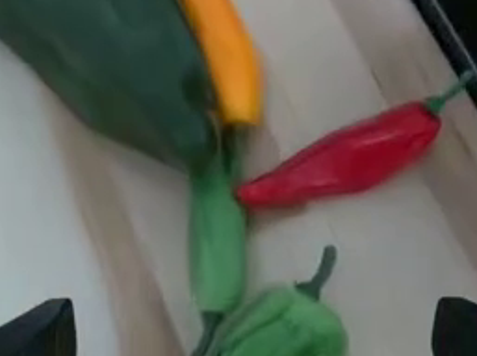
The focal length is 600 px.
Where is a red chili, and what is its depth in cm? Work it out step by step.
Pixel: (368, 151)
Edges: (245, 207), (439, 121)
Size in the image = √((439 - 245)² + (207 - 121)²) = 212 px
True size ≈ 5.2 cm
Depth = focal length · true size / size in the image = 600 · 5.2 / 212 = 14.7 cm
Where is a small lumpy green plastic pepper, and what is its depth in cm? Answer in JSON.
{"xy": [281, 345], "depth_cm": 12.7}
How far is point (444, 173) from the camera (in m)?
0.16
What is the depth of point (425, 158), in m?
0.16
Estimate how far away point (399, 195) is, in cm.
15.6
